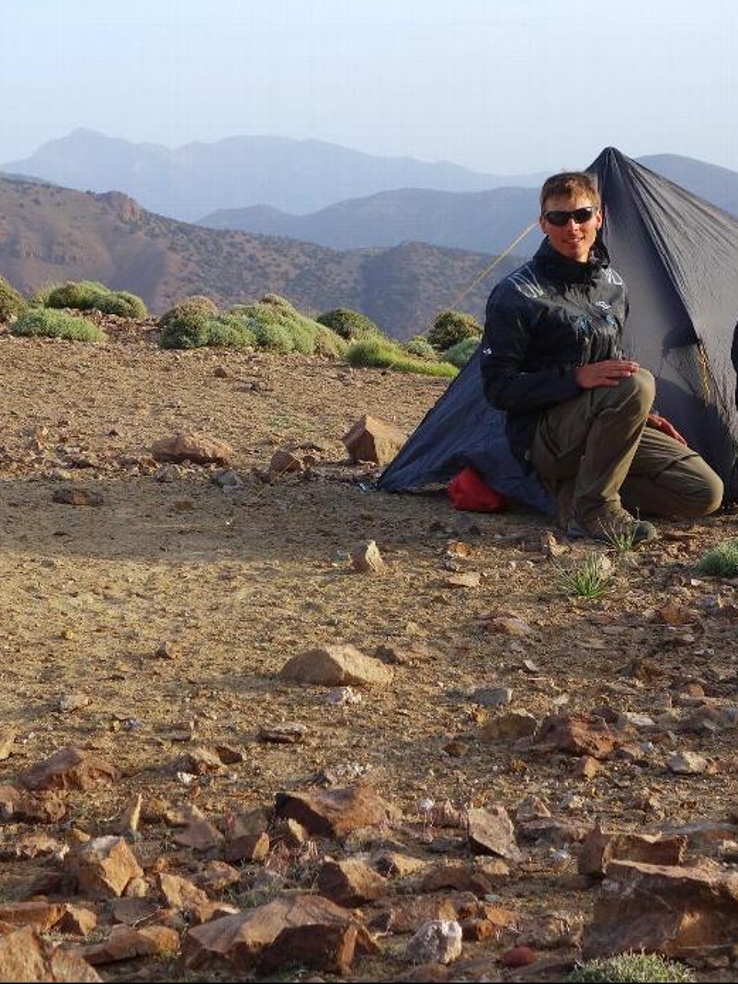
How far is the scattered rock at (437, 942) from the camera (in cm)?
296.9
